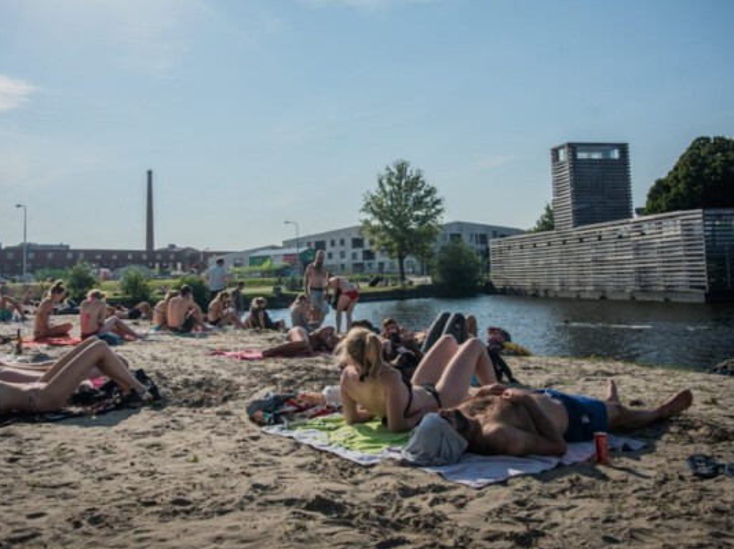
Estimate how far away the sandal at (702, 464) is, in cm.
409.0
